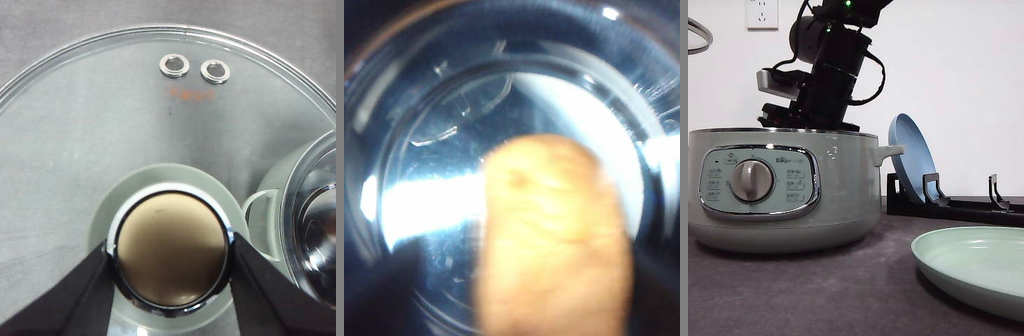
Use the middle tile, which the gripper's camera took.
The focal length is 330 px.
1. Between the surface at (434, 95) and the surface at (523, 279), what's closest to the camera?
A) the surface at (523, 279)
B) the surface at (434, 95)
A
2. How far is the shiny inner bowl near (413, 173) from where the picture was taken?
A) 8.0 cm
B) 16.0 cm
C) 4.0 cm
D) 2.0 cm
B
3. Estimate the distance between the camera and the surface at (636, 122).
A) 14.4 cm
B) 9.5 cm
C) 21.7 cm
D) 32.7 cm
A
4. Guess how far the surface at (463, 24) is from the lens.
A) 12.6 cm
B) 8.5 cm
A
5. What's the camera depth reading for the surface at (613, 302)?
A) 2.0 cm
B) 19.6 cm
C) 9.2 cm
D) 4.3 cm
C
